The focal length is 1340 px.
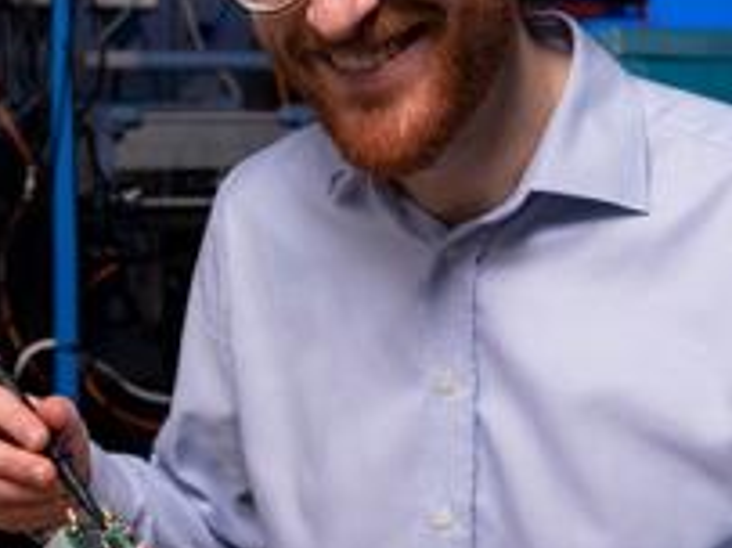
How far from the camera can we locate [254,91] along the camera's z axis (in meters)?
2.74

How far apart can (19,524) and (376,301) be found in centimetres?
33

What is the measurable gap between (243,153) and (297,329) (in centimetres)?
113

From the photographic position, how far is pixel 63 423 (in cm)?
99

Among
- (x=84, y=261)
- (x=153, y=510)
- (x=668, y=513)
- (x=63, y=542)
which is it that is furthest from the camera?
(x=84, y=261)

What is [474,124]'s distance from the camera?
1.04 metres

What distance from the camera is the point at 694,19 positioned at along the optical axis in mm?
4635

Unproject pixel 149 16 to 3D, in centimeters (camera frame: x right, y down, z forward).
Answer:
(-44, -53, 269)

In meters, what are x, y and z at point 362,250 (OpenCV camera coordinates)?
(-0.01, -0.02, 1.10)

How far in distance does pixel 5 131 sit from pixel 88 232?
22 centimetres

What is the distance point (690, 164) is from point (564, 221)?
9cm

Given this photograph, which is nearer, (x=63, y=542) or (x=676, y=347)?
(x=63, y=542)

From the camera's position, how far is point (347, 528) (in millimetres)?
1044

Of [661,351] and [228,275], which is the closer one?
[661,351]

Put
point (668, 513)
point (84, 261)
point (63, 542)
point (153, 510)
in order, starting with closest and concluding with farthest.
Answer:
point (63, 542)
point (668, 513)
point (153, 510)
point (84, 261)

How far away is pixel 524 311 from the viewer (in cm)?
100

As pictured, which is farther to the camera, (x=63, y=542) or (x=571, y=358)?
(x=571, y=358)

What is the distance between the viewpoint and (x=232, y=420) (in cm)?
119

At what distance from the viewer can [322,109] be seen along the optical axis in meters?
1.00

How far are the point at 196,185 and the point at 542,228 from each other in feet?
4.06

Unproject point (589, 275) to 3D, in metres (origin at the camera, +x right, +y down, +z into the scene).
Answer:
(0.15, 0.00, 1.00)

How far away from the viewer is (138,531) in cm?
112

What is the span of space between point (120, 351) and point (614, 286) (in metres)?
1.29
